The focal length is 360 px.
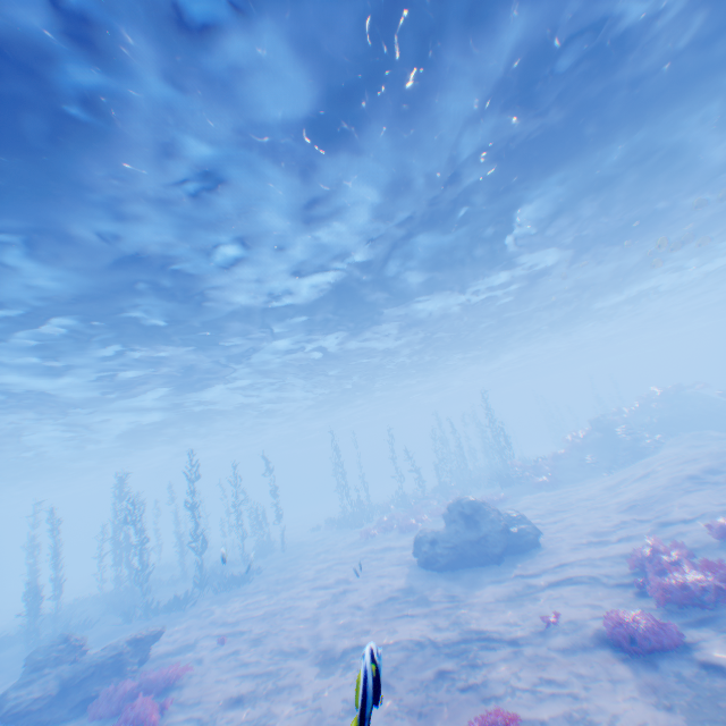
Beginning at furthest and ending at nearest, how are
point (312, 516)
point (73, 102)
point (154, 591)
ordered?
point (312, 516), point (154, 591), point (73, 102)

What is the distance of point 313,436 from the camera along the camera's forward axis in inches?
3000

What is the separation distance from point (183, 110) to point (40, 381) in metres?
18.0

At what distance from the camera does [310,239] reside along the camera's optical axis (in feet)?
43.3

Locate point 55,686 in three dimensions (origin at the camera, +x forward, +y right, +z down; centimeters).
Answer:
(1051, -892, 937)

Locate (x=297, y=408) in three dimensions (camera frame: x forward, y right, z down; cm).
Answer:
(4328, -778, 548)

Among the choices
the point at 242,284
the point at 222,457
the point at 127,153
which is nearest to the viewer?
the point at 127,153

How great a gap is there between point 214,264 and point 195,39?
287 inches

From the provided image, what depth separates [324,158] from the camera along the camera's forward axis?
995 cm

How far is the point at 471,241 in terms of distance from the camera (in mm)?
16125

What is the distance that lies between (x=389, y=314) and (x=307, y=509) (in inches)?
1805

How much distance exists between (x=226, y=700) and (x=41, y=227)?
43.1ft

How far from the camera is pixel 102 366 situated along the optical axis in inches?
747

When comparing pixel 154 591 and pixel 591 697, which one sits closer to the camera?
pixel 591 697

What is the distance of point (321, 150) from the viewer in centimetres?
968

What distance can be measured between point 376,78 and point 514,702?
1284 cm

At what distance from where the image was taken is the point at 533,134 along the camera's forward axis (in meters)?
11.0

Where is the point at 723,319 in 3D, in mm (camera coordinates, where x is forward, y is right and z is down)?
(62156, 61671, -7478)

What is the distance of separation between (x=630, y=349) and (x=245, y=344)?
7723 centimetres

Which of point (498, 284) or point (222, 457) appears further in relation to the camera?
point (222, 457)

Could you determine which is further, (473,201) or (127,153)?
(473,201)

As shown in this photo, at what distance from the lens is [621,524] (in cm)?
1339

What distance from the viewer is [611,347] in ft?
201
